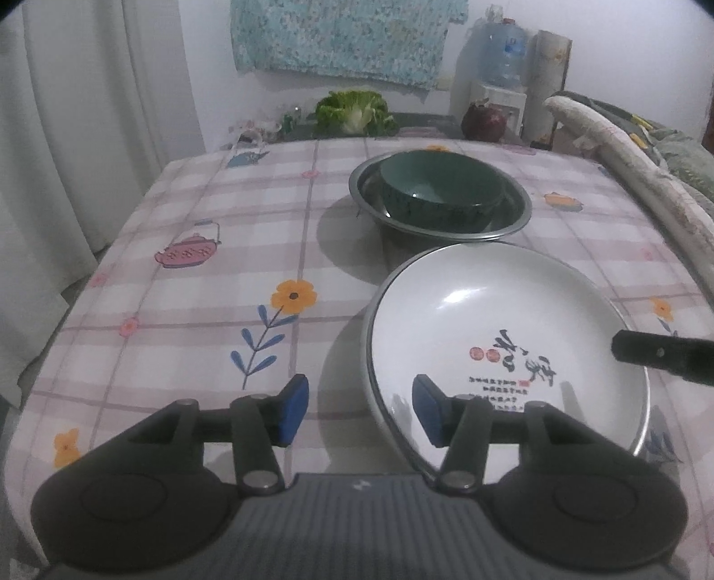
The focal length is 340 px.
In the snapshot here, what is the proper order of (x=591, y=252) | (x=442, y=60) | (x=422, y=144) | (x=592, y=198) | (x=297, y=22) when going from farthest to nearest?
(x=442, y=60) > (x=297, y=22) > (x=422, y=144) > (x=592, y=198) > (x=591, y=252)

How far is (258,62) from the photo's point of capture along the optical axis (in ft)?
5.373

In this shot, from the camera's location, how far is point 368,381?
0.551ft

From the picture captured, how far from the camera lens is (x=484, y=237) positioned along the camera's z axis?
237 mm

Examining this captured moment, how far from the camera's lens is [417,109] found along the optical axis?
1.882m

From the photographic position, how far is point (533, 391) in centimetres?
19.2

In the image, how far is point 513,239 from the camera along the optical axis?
1.023 feet

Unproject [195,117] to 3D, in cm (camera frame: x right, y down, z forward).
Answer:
(-79.6, -85.8, 136.0)

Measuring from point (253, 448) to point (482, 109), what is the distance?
72.4 cm

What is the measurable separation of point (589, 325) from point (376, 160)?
10.09 inches

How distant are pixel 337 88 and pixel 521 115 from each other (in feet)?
3.660

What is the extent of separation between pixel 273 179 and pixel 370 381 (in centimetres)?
32.8

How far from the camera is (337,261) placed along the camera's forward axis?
0.290 m

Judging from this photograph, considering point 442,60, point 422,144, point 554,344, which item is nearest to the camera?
point 554,344

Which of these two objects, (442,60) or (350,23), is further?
(442,60)

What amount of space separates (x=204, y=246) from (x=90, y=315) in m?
0.142

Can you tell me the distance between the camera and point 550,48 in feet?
4.358

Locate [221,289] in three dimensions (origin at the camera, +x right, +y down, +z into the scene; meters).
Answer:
(-0.116, -0.001, 0.270)

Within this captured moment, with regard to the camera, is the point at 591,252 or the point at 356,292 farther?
the point at 591,252

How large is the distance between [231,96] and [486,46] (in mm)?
1523

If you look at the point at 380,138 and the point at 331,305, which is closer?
the point at 331,305

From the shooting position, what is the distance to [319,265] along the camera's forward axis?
0.941ft

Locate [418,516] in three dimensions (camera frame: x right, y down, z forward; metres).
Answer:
(0.011, 0.039, 0.048)
